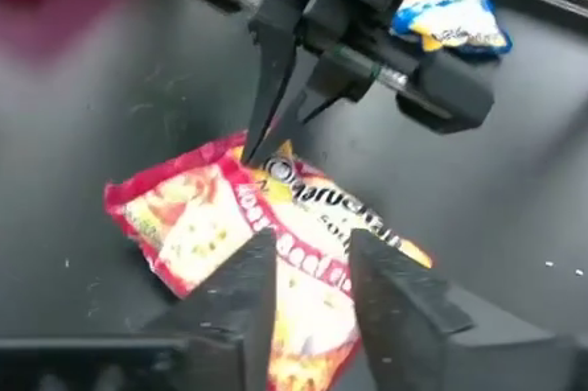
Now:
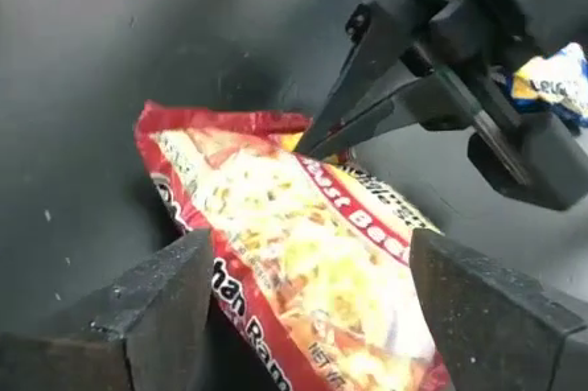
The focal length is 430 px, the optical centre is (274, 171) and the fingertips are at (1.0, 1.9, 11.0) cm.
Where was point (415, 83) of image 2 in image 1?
[314, 68]
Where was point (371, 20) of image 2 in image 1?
[259, 32]
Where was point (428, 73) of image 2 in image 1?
[321, 56]
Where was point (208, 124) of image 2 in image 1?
[162, 178]
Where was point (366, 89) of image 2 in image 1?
[284, 86]
